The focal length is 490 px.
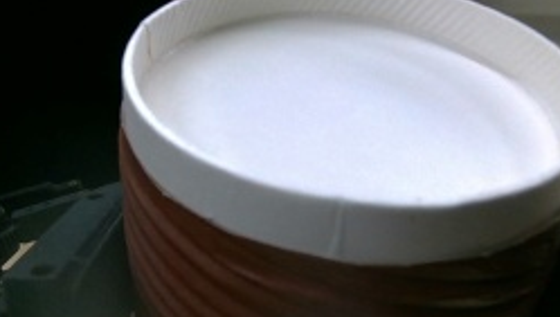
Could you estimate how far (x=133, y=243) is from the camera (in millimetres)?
69

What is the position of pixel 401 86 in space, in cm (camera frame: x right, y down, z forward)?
(2.0, -1.2, 8.2)

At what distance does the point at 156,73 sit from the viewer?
0.258ft

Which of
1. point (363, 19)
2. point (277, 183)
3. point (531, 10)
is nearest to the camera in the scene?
point (277, 183)

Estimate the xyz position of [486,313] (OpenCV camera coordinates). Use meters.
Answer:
(0.026, 0.020, 0.061)

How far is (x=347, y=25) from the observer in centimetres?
9.6

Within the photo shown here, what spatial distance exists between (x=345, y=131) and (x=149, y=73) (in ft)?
0.105

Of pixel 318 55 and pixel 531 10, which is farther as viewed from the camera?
pixel 531 10

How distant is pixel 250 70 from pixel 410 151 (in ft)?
0.099

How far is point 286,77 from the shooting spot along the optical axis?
82mm

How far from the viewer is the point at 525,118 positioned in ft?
0.250

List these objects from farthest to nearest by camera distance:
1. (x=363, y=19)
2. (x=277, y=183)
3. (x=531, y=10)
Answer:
1. (x=531, y=10)
2. (x=363, y=19)
3. (x=277, y=183)

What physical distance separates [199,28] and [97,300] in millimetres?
49

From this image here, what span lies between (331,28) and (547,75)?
0.038 m

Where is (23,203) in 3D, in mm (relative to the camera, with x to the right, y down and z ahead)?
(-160, 28, 300)

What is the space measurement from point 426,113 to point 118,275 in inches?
2.18

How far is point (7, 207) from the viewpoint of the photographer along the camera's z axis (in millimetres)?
296

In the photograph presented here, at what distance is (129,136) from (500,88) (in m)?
0.060

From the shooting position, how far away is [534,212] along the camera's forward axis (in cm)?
5.8

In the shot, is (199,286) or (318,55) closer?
(199,286)

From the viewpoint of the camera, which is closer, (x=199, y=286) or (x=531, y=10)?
(x=199, y=286)

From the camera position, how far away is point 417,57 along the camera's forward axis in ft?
0.293

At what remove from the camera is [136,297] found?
0.076 m
